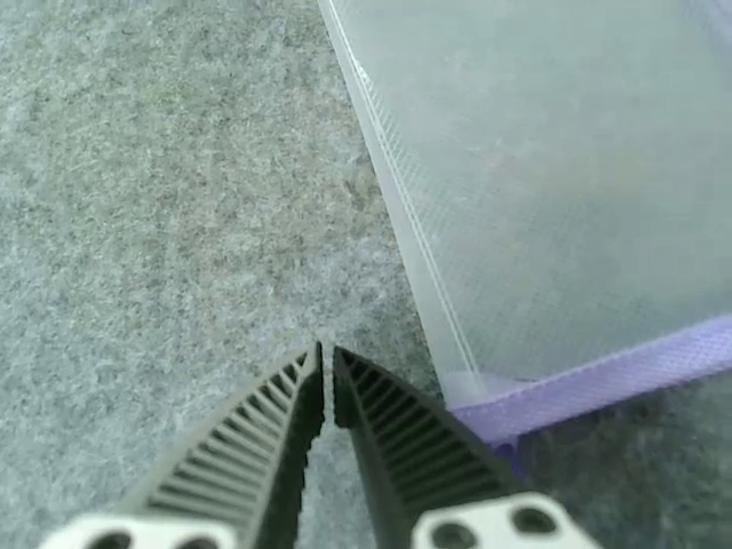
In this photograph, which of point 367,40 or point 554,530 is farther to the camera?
point 367,40

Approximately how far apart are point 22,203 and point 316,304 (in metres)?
0.11

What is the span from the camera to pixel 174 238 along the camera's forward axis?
6.70 inches

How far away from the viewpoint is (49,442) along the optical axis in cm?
15.8

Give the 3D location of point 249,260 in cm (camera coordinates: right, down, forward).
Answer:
(-3.6, -0.5, 16.5)

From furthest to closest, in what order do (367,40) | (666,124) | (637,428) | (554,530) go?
(367,40), (666,124), (637,428), (554,530)

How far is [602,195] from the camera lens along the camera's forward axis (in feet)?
0.51

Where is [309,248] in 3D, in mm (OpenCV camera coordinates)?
(-17, -9, 163)

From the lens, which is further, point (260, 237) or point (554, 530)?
point (260, 237)

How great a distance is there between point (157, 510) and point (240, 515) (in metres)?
0.01

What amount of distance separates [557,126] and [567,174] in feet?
0.06

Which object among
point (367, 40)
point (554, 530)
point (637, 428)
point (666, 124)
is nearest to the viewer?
point (554, 530)

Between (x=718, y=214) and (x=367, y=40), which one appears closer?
(x=718, y=214)

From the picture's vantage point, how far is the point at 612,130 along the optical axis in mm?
160

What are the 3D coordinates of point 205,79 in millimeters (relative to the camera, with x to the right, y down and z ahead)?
(-57, -70, 185)

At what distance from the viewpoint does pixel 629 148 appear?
0.16 m

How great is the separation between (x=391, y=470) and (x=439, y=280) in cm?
7.6

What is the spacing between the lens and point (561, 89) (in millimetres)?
166

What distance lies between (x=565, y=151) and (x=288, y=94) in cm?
9.3

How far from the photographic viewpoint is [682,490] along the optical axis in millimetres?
132

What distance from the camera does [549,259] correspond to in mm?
152

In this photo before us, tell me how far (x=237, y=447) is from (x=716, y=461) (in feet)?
0.40

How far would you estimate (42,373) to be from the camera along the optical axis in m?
0.16
